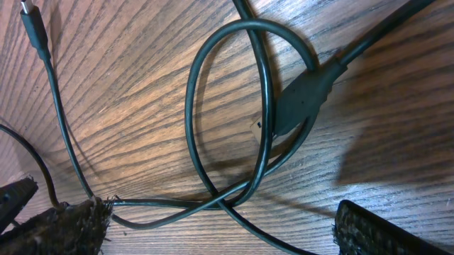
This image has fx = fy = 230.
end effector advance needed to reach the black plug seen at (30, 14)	8 centimetres
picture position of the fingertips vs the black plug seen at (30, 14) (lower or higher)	lower
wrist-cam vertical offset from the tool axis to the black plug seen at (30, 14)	up: 8 centimetres
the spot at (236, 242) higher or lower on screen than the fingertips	lower
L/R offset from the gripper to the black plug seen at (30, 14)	left: 12 centimetres
